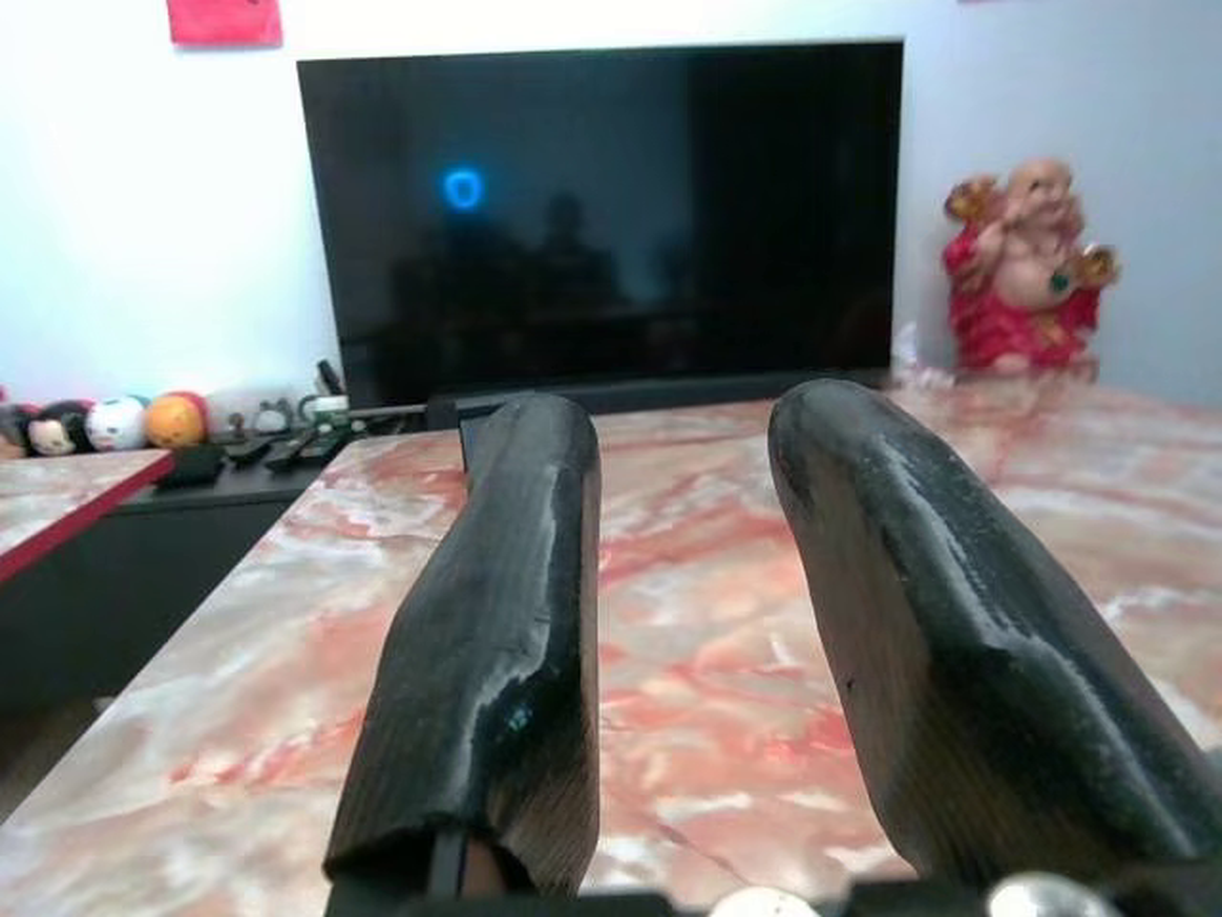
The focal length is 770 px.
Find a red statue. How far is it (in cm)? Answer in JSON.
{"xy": [1032, 268], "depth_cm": 142.6}
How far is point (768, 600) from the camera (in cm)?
43.9
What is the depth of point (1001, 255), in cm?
142.9
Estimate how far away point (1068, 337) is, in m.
1.484
